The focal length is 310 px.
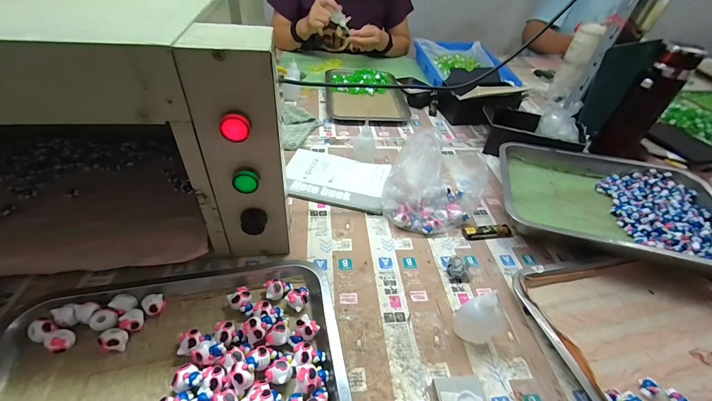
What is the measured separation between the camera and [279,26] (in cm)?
103.0

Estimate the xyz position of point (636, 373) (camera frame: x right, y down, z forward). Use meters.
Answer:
(0.323, 0.199, 0.362)

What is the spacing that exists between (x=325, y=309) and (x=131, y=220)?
13.12 inches

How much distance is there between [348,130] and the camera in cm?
72.6

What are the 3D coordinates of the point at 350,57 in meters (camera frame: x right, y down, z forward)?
(-0.017, -0.475, 1.042)

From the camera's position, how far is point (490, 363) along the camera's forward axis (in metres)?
0.365

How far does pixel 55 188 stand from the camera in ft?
1.626

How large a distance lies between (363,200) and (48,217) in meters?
0.470

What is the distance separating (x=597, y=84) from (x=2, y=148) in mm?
1061

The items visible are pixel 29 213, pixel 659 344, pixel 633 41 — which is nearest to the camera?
pixel 659 344

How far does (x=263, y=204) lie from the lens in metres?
0.391

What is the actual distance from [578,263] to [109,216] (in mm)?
704

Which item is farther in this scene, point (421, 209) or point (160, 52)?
point (421, 209)

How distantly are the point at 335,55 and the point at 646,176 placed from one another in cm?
88.1

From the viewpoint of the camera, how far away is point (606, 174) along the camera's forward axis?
59.3cm

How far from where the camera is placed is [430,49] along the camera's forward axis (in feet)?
3.329

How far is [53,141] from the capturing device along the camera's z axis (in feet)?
1.780

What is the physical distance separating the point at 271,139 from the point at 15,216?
16.76 inches

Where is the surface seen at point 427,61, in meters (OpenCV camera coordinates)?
(0.215, -0.421, 0.951)

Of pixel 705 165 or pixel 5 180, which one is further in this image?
pixel 705 165

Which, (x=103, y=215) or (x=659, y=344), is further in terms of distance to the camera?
(x=103, y=215)

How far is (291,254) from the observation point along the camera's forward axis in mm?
455

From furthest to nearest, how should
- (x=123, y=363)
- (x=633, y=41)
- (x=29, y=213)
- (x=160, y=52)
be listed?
(x=633, y=41), (x=29, y=213), (x=123, y=363), (x=160, y=52)
